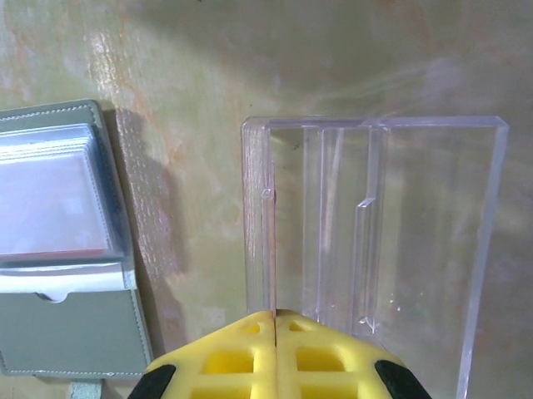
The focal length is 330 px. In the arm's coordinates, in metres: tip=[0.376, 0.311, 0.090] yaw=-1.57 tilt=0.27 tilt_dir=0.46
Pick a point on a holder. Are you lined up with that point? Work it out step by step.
Holder: pixel (58, 250)
Going straight down, the gripper lands at: (291, 243)
Offset right in the picture ≈ -0.122 m
Offset up in the picture ≈ -0.002 m
Picture right, in the arm's axes = (cos(yaw), sin(yaw)) = (cos(-1.57), sin(-1.57)) = (0.001, -1.000)
Picture up, in the arm's axes = (-sin(yaw), cos(yaw)) = (1.000, 0.001)
Move = offset right × picture right + offset up × picture up = -0.122 × (0.001, -1.000) + (-0.002) × (1.000, 0.001) = (-0.002, 0.122) m
New position = tip + move = (0.376, 0.311) + (-0.002, 0.122) = (0.374, 0.433) m
Distance to move = √((-0.002)² + 0.122²) = 0.122 m
Lined up (within 0.02 m)? 0.122 ≥ 0.02, so no
